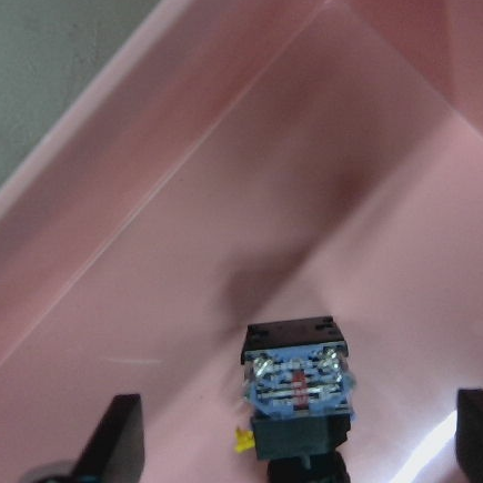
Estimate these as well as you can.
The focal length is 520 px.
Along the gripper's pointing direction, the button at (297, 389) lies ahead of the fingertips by 5 millimeters.
